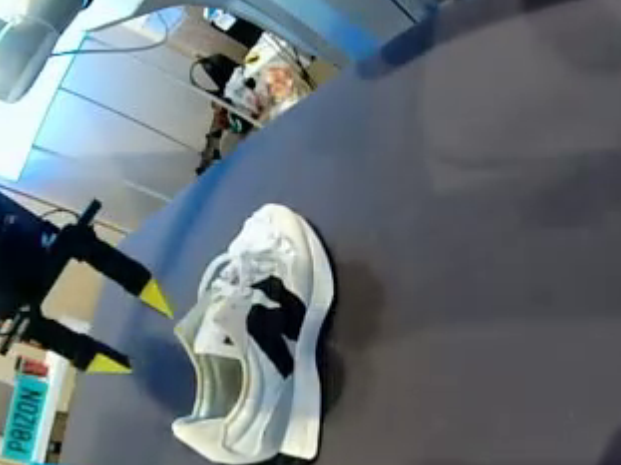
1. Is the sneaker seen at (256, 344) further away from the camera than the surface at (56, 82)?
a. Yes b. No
b.
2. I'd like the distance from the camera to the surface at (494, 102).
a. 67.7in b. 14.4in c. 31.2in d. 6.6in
b.
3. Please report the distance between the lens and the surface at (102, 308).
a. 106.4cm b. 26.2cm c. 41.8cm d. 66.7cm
a.
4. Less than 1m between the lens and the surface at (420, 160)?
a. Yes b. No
a.
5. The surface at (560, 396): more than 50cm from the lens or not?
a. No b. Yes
a.
